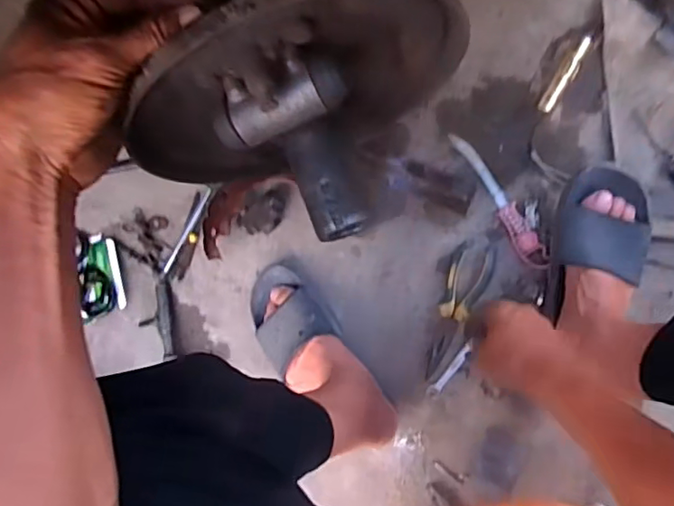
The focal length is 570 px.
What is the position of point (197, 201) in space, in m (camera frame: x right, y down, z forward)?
(-0.203, -0.076, 0.826)

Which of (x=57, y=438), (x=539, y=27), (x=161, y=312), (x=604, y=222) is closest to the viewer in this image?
(x=57, y=438)

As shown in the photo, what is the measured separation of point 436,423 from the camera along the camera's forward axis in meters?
0.78

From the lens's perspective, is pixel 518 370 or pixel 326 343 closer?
pixel 518 370

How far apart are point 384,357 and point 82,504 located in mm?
540

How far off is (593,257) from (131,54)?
577 mm

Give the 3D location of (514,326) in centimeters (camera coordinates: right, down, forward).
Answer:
(16.9, 7.0, 54.0)

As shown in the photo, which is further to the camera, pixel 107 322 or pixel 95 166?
pixel 107 322

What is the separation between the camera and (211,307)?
0.84 m

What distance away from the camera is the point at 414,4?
0.34m

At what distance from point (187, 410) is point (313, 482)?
1.413ft

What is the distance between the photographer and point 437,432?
30.53 inches

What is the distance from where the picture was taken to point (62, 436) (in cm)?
27.1

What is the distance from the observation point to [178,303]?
0.84m

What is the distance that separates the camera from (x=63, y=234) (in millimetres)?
302

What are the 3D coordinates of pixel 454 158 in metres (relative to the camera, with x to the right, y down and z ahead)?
(0.160, -0.129, 0.775)

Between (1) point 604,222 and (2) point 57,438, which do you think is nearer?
(2) point 57,438

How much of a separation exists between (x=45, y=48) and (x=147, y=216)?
0.59 m

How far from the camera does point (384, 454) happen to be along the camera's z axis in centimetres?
79.3

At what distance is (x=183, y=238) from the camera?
2.740 ft

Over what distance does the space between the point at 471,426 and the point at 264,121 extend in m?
0.59

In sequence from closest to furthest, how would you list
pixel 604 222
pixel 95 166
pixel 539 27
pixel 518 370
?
1. pixel 95 166
2. pixel 518 370
3. pixel 604 222
4. pixel 539 27

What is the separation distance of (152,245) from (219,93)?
572 mm
